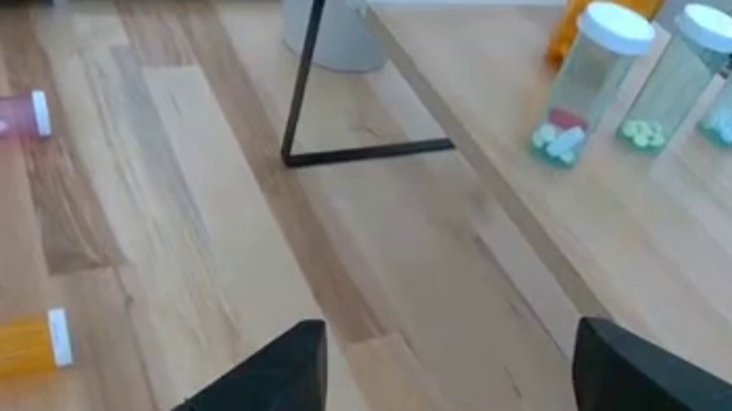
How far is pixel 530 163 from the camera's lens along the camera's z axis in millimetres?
277

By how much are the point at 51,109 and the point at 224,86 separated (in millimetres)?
121

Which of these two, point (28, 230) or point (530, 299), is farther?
point (530, 299)

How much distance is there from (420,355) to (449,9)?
18.8cm

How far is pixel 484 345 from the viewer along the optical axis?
390mm

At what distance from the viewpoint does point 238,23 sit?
0.579 m

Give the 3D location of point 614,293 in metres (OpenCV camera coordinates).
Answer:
(0.088, 0.031, 0.233)

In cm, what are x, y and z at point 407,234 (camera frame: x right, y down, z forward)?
(2.8, 1.9, 44.2)

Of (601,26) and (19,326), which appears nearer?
(601,26)

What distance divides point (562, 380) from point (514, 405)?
0.040 m

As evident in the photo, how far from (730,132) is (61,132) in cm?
38.7

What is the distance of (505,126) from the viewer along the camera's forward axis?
29.2 centimetres

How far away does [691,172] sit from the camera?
30.6 centimetres

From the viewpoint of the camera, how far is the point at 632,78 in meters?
0.358

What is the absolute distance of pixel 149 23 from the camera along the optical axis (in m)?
0.545

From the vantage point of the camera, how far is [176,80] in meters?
0.500

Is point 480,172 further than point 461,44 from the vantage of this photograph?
No

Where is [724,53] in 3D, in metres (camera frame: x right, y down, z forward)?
(0.150, -0.063, 0.277)

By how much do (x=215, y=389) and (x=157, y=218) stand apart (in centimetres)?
34.0

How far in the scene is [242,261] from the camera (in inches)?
15.41

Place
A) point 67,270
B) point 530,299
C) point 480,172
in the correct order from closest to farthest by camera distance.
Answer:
point 480,172, point 67,270, point 530,299

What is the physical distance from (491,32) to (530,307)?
0.174 m

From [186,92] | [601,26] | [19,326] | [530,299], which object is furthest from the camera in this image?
[186,92]
